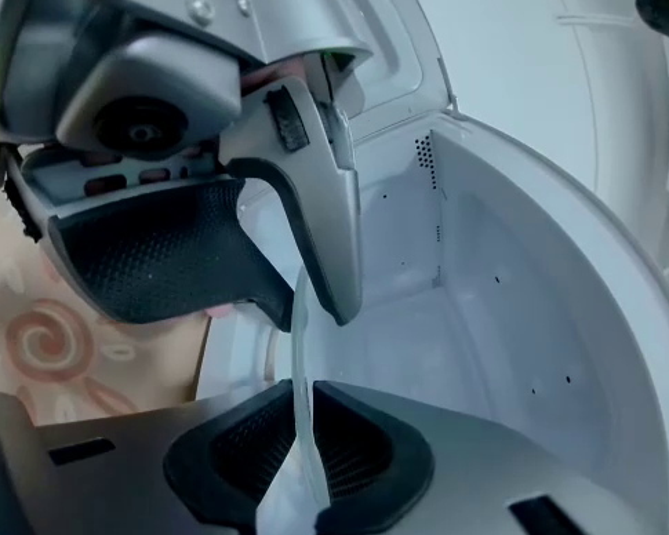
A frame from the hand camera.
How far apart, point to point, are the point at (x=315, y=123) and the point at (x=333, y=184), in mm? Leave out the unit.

25

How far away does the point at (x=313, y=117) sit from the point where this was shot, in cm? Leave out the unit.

7.1

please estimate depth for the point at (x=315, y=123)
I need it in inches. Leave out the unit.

2.8

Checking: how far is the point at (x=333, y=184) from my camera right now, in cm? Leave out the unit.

8.3

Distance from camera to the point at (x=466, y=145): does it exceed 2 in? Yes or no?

yes

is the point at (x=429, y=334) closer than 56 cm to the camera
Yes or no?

yes

